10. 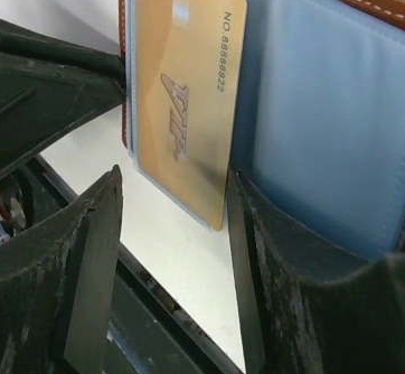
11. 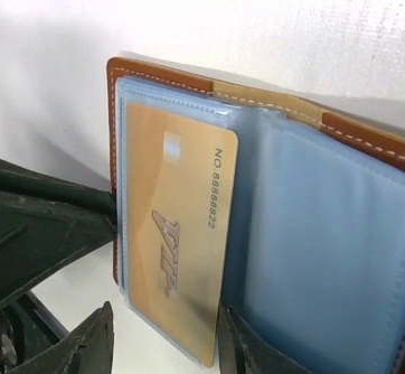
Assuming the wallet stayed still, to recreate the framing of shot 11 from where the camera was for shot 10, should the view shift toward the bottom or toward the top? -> toward the top
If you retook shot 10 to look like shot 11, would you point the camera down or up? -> up
